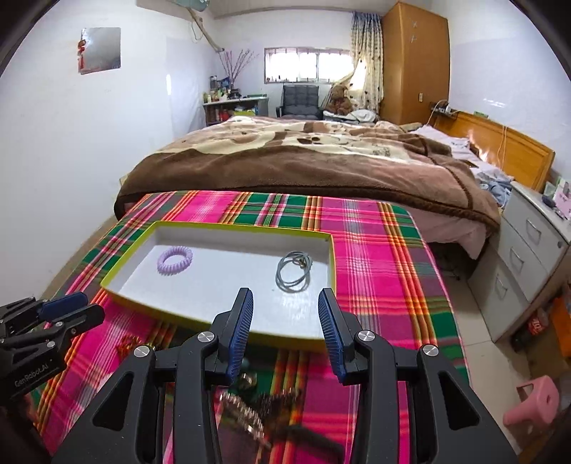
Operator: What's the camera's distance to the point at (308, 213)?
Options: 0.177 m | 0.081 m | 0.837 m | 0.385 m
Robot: 0.385 m
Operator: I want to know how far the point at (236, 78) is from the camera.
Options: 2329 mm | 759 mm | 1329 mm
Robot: 2329 mm
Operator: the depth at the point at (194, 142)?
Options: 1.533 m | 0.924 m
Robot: 0.924 m
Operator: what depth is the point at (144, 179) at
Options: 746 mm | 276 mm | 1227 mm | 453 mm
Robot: 746 mm
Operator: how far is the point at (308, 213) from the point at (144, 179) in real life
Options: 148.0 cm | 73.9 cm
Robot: 73.9 cm
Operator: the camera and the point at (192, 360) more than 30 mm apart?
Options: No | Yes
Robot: Yes
